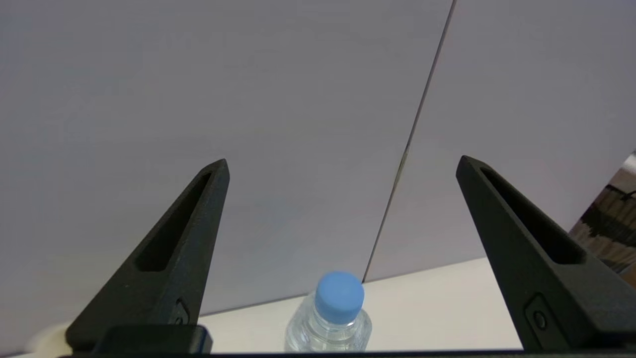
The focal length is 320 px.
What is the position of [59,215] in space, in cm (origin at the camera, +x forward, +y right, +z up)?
(24.5, -20.3, -2.5)

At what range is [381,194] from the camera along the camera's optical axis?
345mm

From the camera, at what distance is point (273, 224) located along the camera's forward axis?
12.70 inches

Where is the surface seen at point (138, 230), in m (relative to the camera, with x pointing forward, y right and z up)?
(0.276, -0.160, -0.041)

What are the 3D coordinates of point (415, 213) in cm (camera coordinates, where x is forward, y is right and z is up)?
(38.5, 11.2, -3.6)

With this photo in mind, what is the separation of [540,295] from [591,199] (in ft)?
1.940

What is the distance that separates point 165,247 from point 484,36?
294 mm

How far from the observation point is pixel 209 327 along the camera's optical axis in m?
0.363

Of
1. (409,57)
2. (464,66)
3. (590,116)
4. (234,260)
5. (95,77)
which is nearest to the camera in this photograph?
(95,77)

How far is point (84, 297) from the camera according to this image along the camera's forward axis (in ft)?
0.983

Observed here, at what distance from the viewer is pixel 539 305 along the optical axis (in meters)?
0.077

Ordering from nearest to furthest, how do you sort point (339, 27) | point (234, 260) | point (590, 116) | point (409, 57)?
1. point (339, 27)
2. point (409, 57)
3. point (234, 260)
4. point (590, 116)

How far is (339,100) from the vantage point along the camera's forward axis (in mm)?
261

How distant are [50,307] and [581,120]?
0.607 m

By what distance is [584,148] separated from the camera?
0.426m

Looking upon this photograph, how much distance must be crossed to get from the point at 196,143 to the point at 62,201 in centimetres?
10.9

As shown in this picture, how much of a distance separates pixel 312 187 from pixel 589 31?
0.307m

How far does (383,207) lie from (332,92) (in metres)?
0.156

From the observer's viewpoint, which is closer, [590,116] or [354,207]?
[354,207]

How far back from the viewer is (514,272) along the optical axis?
0.288 ft

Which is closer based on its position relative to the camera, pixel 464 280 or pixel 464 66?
pixel 464 66

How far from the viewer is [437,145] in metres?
0.330

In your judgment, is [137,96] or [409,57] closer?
[137,96]
